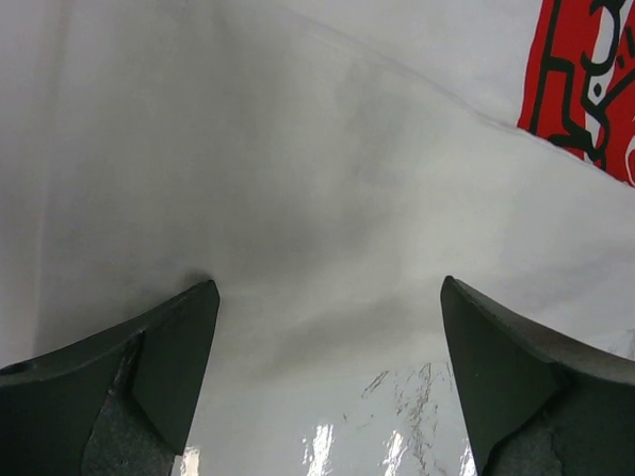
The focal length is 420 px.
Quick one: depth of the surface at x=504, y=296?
The camera is 24.2 cm from the surface at x=504, y=296.
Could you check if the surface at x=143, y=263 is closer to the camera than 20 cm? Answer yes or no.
yes
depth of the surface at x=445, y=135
The surface at x=445, y=135 sits about 19.4 cm away.
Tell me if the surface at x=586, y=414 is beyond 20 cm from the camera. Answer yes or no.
no
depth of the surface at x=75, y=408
7.0 cm or so.
